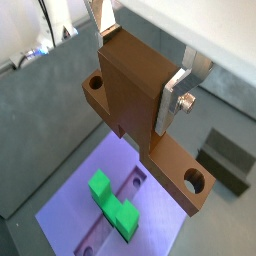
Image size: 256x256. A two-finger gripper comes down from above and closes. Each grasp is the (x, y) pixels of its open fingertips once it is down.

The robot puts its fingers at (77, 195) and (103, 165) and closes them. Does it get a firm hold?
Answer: No

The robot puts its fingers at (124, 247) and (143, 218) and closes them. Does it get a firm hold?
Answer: No

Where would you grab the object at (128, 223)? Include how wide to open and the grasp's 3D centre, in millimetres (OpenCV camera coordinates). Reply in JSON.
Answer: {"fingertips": [[99, 212], [115, 185]], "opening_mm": 50, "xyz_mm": [-34, 103, 308]}

